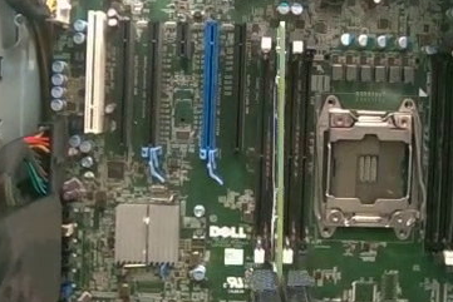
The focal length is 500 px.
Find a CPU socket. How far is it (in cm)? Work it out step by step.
Location: (368, 156)
Opposite edges: (368, 227), (371, 111)
Apparent size = √((371 - 368)² + (227 - 111)²) = 116 px
Real size ≈ 8.4 cm
Distance from the camera = focal length · real size / apparent size = 500 · 8.4 / 116 = 36.2 cm
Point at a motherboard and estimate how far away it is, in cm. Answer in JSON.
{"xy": [267, 120], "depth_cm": 35.6}
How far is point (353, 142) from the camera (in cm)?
35.6
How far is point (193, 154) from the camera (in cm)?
35.8
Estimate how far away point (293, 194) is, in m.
0.356
